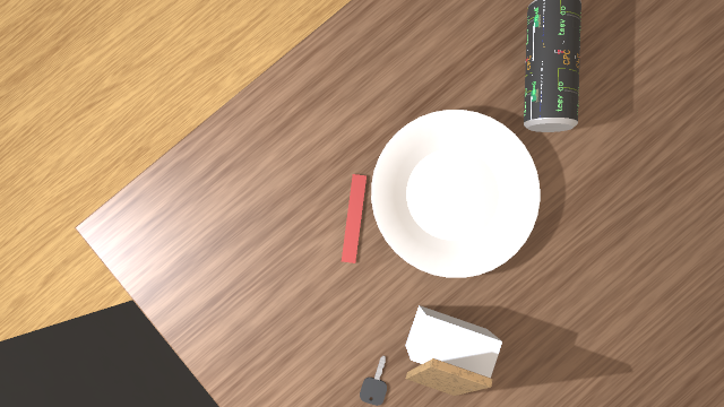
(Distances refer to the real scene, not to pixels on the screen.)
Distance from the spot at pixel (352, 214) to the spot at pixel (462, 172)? 12.8 centimeters
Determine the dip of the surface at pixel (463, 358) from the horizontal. 0°
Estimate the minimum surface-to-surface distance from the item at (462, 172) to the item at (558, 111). 1.4 centimeters
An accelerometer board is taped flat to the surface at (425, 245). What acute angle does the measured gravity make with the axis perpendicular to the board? 27°
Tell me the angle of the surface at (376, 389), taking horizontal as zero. 0°
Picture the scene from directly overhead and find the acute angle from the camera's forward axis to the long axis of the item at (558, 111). 4°
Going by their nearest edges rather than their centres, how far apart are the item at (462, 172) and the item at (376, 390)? 10.2 centimeters
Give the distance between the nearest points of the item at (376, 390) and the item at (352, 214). 10.3 centimeters
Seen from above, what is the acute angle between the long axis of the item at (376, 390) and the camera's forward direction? 18°
